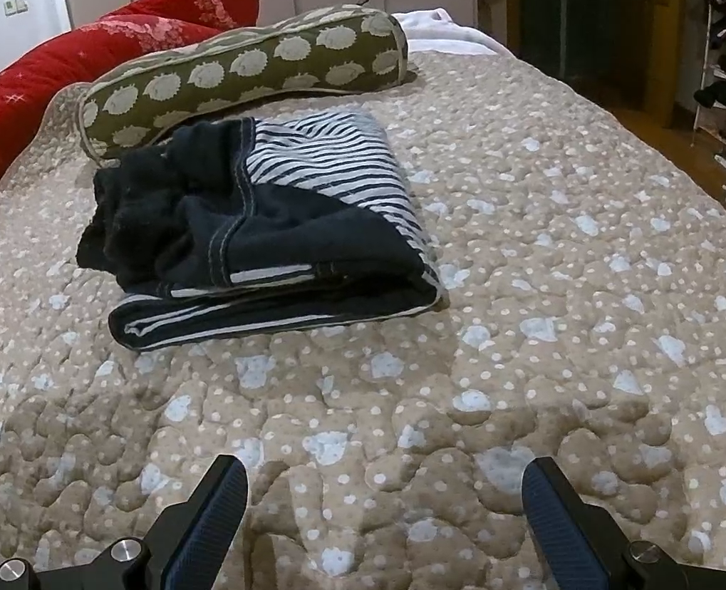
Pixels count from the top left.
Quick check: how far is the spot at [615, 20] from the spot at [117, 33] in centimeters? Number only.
287.2

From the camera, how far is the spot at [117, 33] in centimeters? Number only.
68.6

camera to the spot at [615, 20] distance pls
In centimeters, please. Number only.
210.8

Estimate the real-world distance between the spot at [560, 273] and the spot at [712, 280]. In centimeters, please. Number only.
9.2

